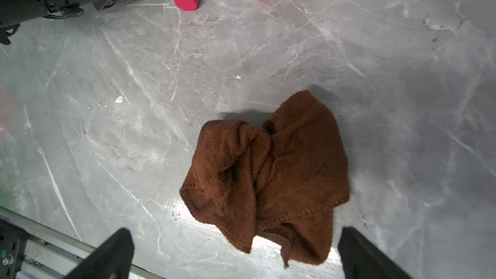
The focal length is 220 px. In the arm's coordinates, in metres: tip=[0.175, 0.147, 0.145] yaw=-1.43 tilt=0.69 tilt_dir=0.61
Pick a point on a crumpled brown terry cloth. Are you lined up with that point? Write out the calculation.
Crumpled brown terry cloth: at (272, 175)
Going straight down, the gripper lands at: (273, 191)
Error right in the image ≈ 0.001 m
Error up in the image ≈ 0.015 m
Image right, in the arm's axes = (cos(yaw), sin(yaw)) = (cos(-1.43), sin(-1.43)) = (0.140, -0.990)
Image up, in the arm's axes = (-sin(yaw), cos(yaw)) = (0.990, 0.140)
Move = error right × image right + error up × image up = 0.001 × (0.140, -0.990) + 0.015 × (0.990, 0.140) = (0.015, 0.001) m
Goal = tip + move = (0.175, 0.147) + (0.015, 0.001) = (0.190, 0.148) m
Length of the move = √(0.015² + 0.001²) = 0.015 m
Lined up (within 0.02 m)? 0.015 < 0.02, so yes
